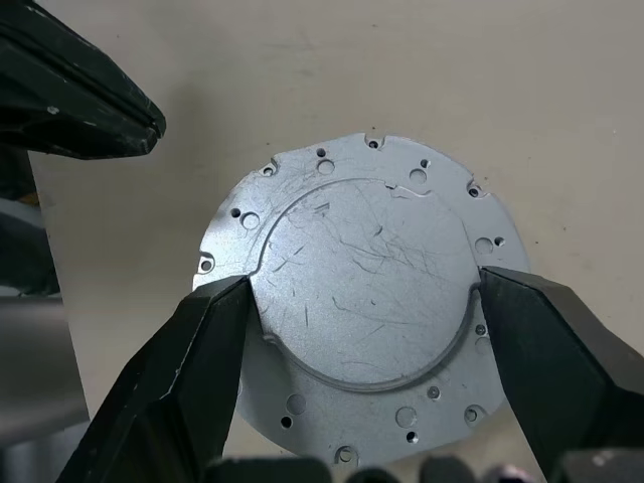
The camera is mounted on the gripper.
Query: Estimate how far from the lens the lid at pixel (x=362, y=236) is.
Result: 10.1 cm
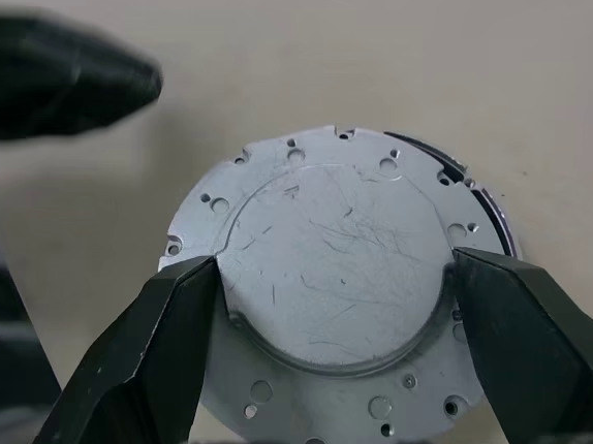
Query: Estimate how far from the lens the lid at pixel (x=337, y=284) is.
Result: 9.5 cm
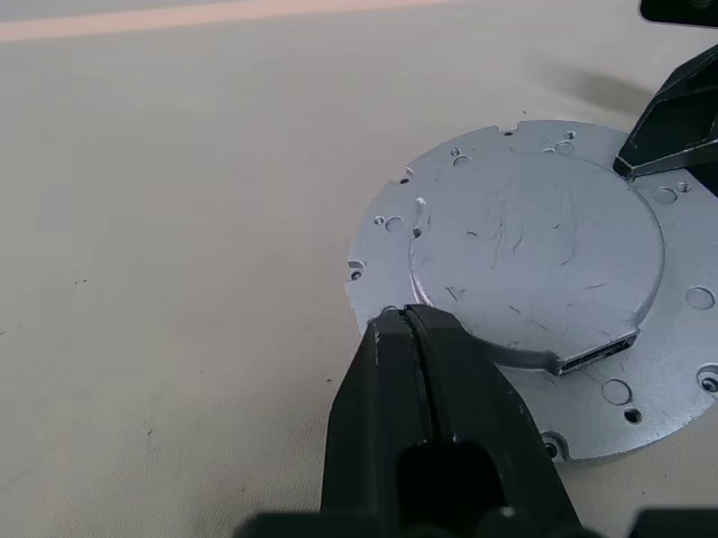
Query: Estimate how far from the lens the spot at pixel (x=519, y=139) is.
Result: 14.0 cm
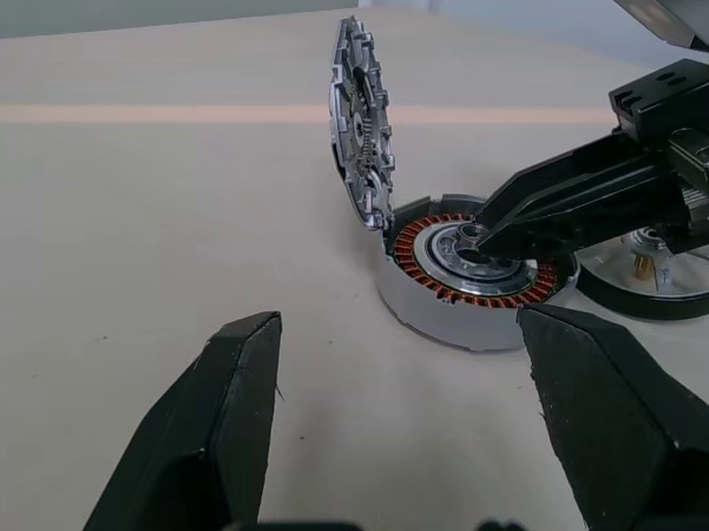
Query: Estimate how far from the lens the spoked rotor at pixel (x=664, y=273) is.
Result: 19.6 cm
